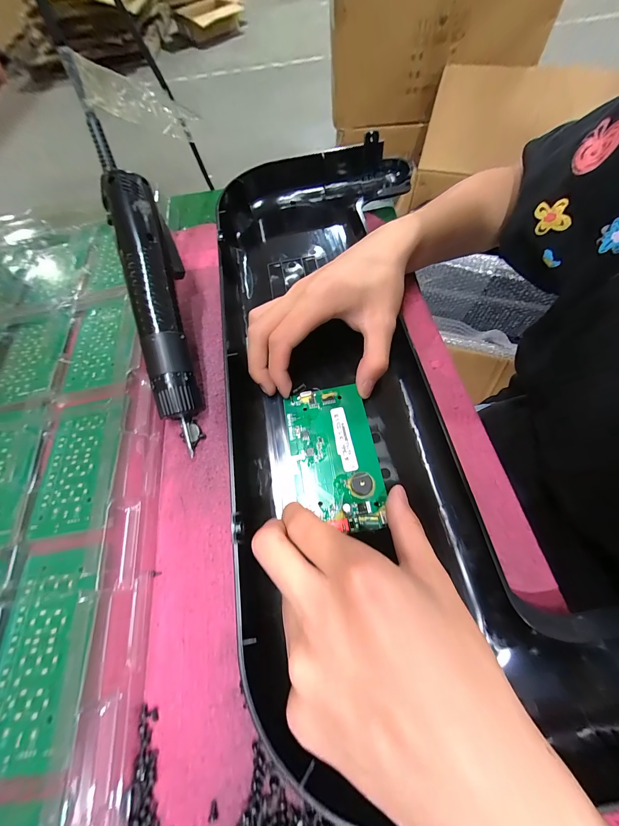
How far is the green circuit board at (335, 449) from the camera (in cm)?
21.9
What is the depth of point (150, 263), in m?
0.23
